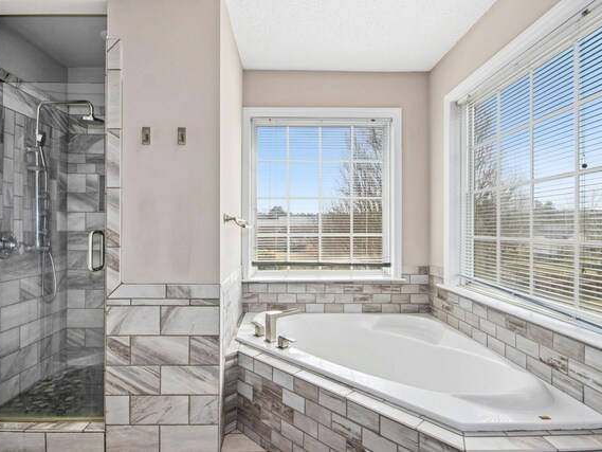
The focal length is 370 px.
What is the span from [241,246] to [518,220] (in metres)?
1.79

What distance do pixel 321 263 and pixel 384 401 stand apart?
1.48 meters

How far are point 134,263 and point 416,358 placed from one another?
1713 millimetres

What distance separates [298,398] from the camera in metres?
1.73

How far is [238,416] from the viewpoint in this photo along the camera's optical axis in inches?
80.9

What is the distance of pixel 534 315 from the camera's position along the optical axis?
174 cm

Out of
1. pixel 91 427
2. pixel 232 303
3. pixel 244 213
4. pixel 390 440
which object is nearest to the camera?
pixel 390 440

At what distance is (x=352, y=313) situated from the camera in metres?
2.74

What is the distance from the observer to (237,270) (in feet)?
8.31

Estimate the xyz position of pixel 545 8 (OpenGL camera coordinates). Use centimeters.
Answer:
(108, 96, -167)

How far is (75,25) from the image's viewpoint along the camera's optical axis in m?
2.02

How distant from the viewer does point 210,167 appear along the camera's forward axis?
1829 mm

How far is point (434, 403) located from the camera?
55.2 inches

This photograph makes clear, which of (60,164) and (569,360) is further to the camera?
(60,164)

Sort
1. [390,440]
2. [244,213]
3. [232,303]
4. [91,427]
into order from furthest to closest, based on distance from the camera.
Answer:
[244,213] > [232,303] > [91,427] > [390,440]

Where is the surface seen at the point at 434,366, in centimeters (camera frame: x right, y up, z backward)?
(77, -82, -216)

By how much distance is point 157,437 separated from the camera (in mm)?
1790

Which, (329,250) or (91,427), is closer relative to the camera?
(91,427)

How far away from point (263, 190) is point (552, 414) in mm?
2180

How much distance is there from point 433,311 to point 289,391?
1.44 metres

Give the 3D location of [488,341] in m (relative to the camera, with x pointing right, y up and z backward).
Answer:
(1.03, -0.64, -2.08)

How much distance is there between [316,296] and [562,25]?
2.08 meters

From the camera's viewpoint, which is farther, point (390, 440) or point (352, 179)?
point (352, 179)
